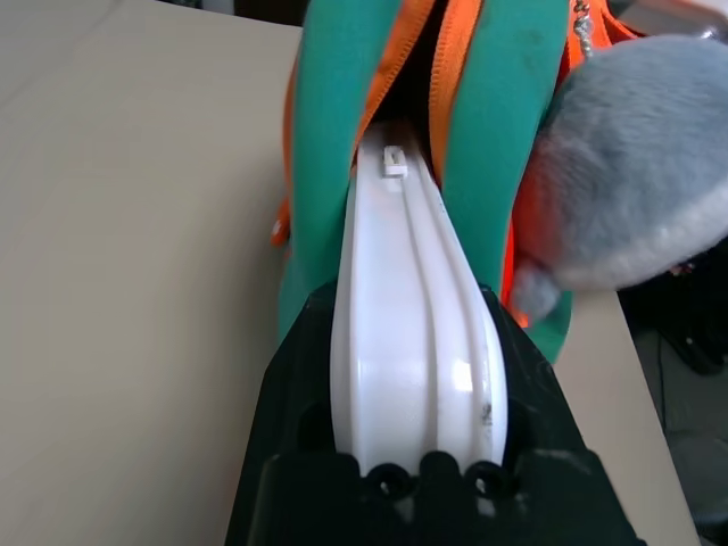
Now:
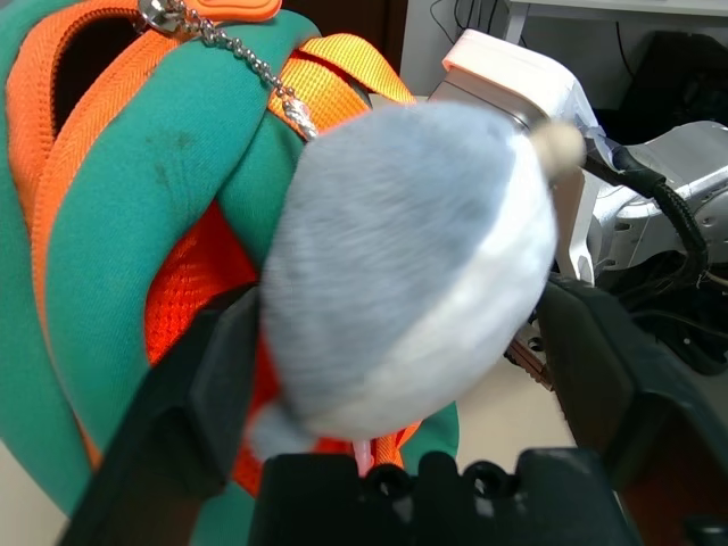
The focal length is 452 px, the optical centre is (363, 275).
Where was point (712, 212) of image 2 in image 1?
out of view
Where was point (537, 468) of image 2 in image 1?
on the gripper
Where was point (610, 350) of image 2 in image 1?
on the gripper
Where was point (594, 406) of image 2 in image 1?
on the gripper
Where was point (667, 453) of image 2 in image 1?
on the gripper
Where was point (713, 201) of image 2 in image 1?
out of view
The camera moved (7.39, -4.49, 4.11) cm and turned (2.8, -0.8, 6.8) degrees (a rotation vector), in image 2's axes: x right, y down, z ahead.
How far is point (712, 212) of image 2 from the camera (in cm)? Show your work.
Same point in image 1: out of view, so can't triangulate
Depth by eye ≈ 20.6 cm
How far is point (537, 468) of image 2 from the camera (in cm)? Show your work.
Same point in image 1: it moves with the camera, so can't triangulate
Depth by eye ≈ 6.6 cm
